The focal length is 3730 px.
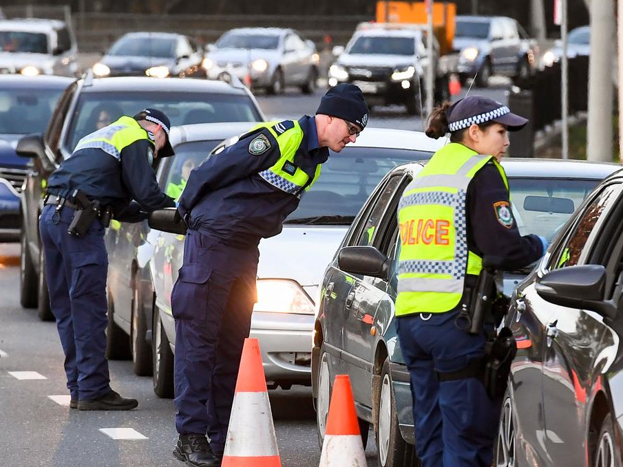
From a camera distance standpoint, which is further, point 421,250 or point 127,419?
point 127,419

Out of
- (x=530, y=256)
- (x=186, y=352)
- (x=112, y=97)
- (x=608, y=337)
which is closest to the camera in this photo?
(x=608, y=337)

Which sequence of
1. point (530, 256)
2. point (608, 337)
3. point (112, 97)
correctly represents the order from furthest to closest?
point (112, 97)
point (530, 256)
point (608, 337)

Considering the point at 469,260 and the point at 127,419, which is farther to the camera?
the point at 127,419

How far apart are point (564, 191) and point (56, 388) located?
6.79 meters

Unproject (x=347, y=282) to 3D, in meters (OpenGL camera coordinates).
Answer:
(0.18, -0.24, -17.95)

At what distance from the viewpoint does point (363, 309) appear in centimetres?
1708

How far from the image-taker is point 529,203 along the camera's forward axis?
1720 centimetres

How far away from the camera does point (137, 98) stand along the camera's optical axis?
30069 mm

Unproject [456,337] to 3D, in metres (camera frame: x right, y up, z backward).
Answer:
(0.52, -0.38, -13.48)

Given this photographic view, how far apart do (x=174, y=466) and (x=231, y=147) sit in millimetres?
1544

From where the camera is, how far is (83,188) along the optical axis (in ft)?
69.0

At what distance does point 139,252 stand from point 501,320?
9918mm

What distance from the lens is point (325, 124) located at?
1703cm

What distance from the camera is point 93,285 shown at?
70.1 ft

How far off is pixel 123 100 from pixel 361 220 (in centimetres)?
1198

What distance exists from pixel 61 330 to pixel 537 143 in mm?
43989

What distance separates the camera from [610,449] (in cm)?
1076

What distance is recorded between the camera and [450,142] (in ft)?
45.4

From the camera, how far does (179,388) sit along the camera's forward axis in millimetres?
17860

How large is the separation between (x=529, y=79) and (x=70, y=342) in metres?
54.7

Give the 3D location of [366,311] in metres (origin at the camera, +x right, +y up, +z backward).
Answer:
(0.25, -0.35, -16.94)

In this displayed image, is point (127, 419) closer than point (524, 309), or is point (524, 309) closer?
point (524, 309)
